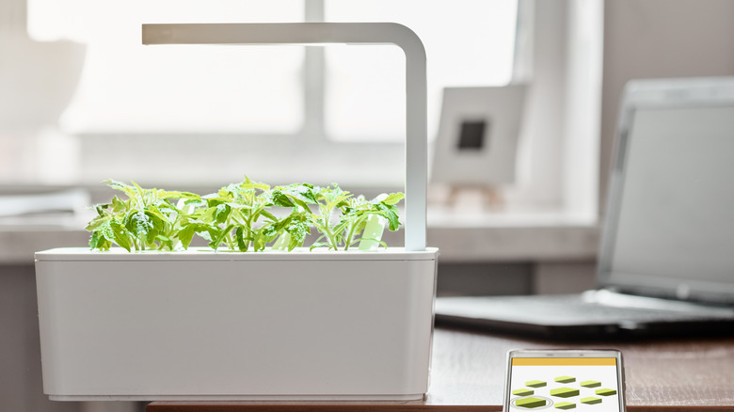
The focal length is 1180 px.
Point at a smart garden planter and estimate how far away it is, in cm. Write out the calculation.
Position in the image: (250, 292)
Edges: (44, 385), (422, 210)
Size in the image = √((422 - 44)² + (385 - 210)²) = 417 px
Real size ≈ 29.5 cm
Distance = focal length · real size / size in the image = 1180 · 29.5 / 417 = 83.5 cm
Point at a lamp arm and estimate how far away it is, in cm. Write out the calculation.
Position in the image: (337, 37)
Edges: (145, 25), (427, 144)
Size in the image = √((427 - 145)² + (144 - 25)²) = 306 px
Real size ≈ 22.1 cm
Distance = focal length · real size / size in the image = 1180 · 22.1 / 306 = 85.2 cm
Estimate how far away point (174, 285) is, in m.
0.83
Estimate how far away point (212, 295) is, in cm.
83.5
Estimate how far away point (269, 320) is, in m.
0.83
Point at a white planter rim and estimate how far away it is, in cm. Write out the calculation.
Position in the image: (236, 256)
Edges: (36, 253), (437, 253)
Size in the image = 437 - 36 = 401 px
Real size ≈ 28.3 cm
Distance = focal length · real size / size in the image = 1180 · 28.3 / 401 = 83.3 cm
